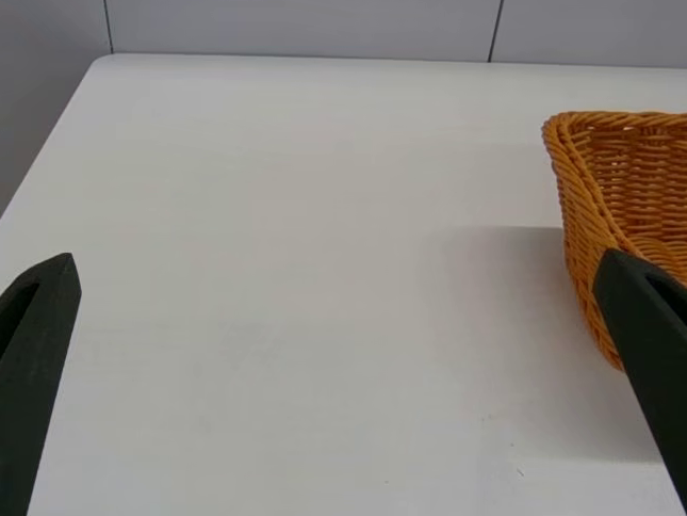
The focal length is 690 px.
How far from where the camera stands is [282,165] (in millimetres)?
557

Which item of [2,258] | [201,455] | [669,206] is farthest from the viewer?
[669,206]

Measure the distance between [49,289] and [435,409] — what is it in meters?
0.292

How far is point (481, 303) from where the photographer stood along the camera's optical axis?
1.456ft

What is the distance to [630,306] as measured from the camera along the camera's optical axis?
110 millimetres

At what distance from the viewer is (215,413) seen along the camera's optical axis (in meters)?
0.355

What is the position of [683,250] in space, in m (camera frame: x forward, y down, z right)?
(0.488, -0.005, 0.232)

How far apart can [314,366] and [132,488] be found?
0.121 m

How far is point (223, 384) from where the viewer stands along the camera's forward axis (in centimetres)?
37.2

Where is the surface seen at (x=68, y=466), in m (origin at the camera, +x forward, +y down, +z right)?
(0.321, 0.102, -0.135)

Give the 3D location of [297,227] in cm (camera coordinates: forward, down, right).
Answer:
(49.4, -2.1, -3.4)

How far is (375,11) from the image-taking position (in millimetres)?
705

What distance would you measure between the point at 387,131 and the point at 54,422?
387mm

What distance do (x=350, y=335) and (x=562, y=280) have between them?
6.15 inches

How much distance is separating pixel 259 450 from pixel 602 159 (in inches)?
11.59

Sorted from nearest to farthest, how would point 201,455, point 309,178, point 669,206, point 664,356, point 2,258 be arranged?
point 664,356 → point 201,455 → point 2,258 → point 669,206 → point 309,178

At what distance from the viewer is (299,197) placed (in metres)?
0.525

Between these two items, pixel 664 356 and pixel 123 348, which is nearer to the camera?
pixel 664 356

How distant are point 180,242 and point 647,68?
21.95 inches

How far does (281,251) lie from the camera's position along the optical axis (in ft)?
1.541

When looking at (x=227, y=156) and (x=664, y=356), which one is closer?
(x=664, y=356)

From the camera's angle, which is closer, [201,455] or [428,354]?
[201,455]

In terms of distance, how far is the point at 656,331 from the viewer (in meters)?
0.102
